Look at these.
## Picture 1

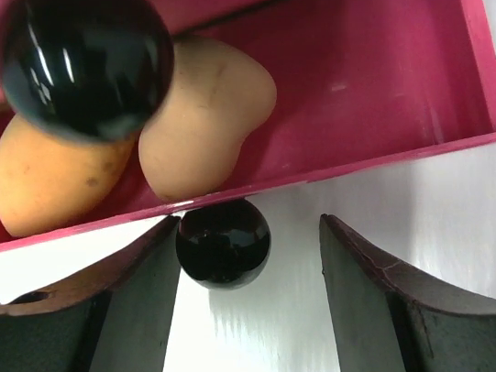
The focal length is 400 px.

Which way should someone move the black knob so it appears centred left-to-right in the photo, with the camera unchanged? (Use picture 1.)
Right
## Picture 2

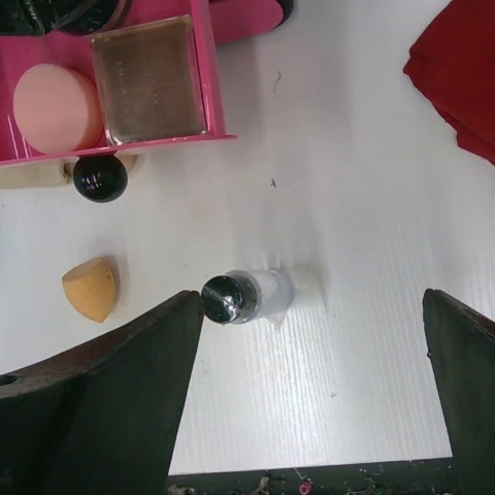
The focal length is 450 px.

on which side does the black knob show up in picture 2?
Left
